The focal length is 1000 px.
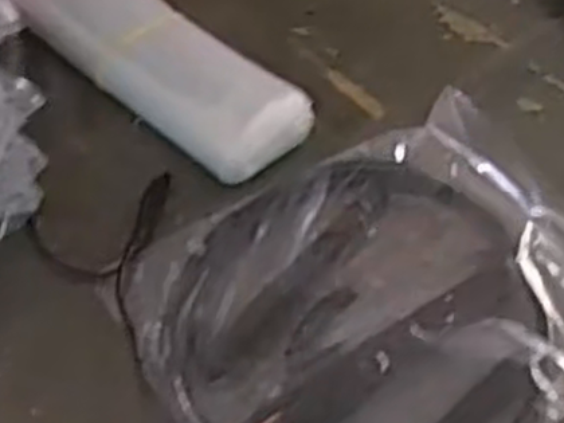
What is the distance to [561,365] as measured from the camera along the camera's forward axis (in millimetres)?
621

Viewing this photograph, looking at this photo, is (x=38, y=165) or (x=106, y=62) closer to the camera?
(x=38, y=165)

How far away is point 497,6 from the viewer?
2.700 feet

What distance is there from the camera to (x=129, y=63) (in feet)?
2.421

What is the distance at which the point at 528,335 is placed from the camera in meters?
0.626

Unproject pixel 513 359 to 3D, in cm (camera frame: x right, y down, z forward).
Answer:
(13.8, 8.9, 61.4)

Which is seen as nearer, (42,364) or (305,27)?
(42,364)

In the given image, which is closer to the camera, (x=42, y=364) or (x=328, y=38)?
(x=42, y=364)

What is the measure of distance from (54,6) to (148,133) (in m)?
0.133

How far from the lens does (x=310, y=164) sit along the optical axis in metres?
0.714

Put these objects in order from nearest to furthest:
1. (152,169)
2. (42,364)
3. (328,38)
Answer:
1. (42,364)
2. (152,169)
3. (328,38)

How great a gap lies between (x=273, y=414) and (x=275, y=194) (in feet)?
0.555

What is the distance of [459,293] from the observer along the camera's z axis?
0.629m

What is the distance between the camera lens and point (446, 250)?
25.45 inches

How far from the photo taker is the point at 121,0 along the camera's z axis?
30.86 inches

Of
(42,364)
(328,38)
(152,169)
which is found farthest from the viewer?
(328,38)

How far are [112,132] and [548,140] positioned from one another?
1.048 ft

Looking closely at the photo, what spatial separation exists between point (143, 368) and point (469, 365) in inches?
7.86

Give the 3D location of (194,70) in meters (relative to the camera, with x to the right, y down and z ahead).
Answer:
(-0.065, -0.103, 0.729)

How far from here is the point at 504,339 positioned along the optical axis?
0.619 metres

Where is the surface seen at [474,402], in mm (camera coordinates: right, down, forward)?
(113, 113, 603)

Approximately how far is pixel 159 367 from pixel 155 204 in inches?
5.22
